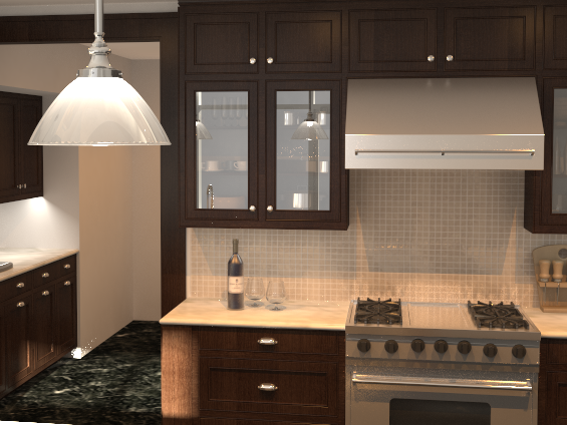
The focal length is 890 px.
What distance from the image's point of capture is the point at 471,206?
16.0 ft

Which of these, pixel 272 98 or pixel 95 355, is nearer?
pixel 272 98

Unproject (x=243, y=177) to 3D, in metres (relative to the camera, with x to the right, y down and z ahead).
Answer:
(-0.21, -0.18, 4.71)

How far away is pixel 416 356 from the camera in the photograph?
4.31m

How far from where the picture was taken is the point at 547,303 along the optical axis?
15.8 ft

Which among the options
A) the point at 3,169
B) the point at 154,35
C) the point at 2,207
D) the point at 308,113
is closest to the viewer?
the point at 308,113

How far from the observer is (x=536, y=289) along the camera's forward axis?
16.0 ft

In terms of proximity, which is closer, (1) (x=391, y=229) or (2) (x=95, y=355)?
(1) (x=391, y=229)

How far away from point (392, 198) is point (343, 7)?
3.56ft

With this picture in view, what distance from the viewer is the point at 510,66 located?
4495 millimetres

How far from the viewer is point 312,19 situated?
15.1ft

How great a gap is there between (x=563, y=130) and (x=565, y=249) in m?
0.70

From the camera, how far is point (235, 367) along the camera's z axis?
4.48 metres

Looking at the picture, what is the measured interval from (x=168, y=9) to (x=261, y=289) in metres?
1.67

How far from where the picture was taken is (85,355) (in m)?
7.39

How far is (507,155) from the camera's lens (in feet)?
13.9

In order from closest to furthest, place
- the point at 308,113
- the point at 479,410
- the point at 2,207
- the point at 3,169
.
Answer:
the point at 479,410
the point at 308,113
the point at 3,169
the point at 2,207

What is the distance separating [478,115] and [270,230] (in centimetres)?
135

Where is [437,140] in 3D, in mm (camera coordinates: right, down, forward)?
(733, -345, 4276)

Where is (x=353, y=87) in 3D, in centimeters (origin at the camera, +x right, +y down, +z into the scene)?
(36, -64, 455)

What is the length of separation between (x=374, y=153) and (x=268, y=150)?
633 millimetres

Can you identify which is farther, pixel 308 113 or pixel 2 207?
pixel 2 207

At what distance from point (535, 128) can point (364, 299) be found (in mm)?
1363
